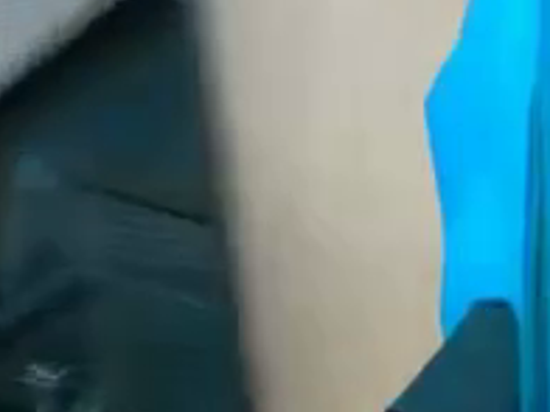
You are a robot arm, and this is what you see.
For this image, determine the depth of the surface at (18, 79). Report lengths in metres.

The surface at (18, 79) sits about 0.316 metres away.

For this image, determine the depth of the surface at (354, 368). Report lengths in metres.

The surface at (354, 368) sits about 0.182 metres away.

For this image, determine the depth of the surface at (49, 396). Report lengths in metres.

The surface at (49, 396) sits about 0.200 metres away.

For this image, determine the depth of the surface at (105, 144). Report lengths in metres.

The surface at (105, 144) sits about 0.268 metres away.

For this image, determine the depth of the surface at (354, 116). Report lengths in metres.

The surface at (354, 116) sits about 0.203 metres away.

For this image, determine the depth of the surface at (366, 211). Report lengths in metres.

The surface at (366, 211) sits about 0.192 metres away.

